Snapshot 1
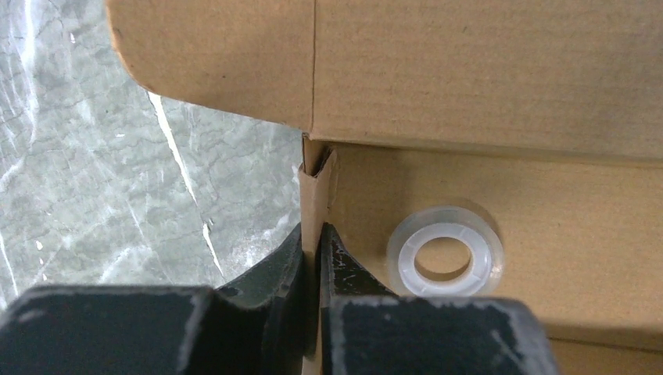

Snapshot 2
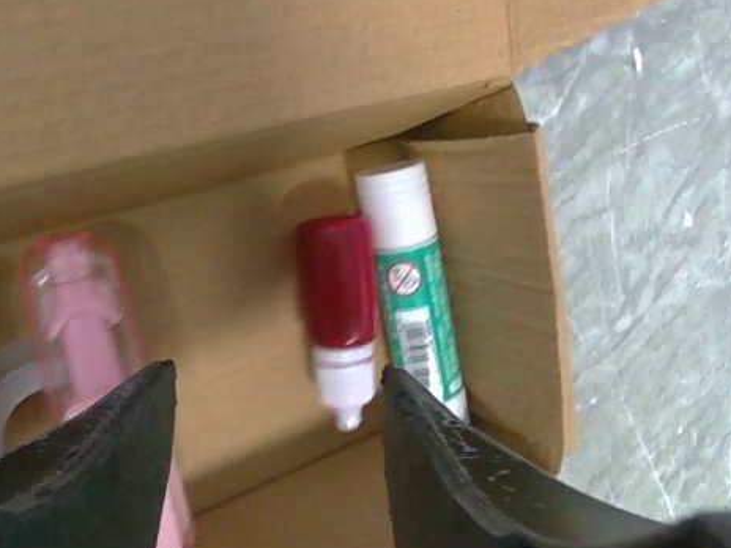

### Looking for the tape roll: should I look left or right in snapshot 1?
right

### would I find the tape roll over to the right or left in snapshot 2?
left

